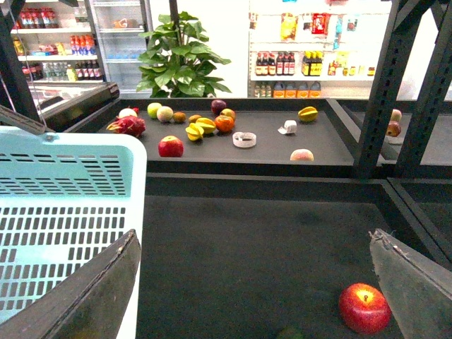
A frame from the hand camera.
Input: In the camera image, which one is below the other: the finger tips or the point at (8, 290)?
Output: The point at (8, 290) appears below the finger tips in the camera image.
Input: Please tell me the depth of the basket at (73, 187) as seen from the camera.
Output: The depth of the basket at (73, 187) is 440 millimetres.
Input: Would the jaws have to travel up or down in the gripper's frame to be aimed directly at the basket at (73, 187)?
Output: In the gripper's own frame, the vertical direction toward the basket at (73, 187) is down.
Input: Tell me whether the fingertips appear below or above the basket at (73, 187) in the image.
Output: In the image, the fingertips are below the basket at (73, 187).
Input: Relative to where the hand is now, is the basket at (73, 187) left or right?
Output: Horizontally, the basket at (73, 187) is offset from the gripper to the left.
